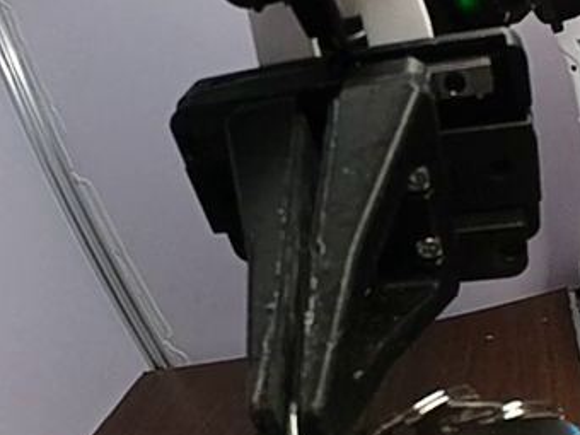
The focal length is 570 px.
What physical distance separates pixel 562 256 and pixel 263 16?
0.653 m

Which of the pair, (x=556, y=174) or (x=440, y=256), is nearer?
(x=440, y=256)

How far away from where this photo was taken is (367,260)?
110 mm

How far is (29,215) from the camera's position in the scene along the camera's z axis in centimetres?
85.3

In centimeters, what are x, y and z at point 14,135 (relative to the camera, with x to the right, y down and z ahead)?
(-45.2, -12.8, 86.0)

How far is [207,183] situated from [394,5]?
72 mm

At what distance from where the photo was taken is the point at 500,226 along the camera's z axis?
151 mm

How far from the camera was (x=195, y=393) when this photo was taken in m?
0.837

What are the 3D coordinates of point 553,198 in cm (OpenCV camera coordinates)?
(32.7, -2.0, 66.2)

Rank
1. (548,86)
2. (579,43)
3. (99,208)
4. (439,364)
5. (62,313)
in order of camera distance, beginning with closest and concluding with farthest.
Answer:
(579,43), (548,86), (439,364), (62,313), (99,208)

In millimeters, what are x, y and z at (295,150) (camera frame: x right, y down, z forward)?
(1, -15, 128)

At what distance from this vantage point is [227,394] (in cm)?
79.9

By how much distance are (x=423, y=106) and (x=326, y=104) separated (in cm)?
2.5

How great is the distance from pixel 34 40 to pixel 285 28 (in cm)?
83.9

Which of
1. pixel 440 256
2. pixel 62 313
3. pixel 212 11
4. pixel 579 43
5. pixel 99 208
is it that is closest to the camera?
pixel 440 256

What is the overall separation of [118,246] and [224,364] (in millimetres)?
269

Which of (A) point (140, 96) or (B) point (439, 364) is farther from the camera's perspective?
(A) point (140, 96)

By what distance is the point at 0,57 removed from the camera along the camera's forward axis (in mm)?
850

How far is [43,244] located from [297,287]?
33.41 inches

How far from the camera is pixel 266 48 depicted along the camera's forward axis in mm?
160

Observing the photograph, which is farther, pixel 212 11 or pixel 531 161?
pixel 212 11

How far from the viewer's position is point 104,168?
0.896 meters

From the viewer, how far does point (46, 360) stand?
801 mm
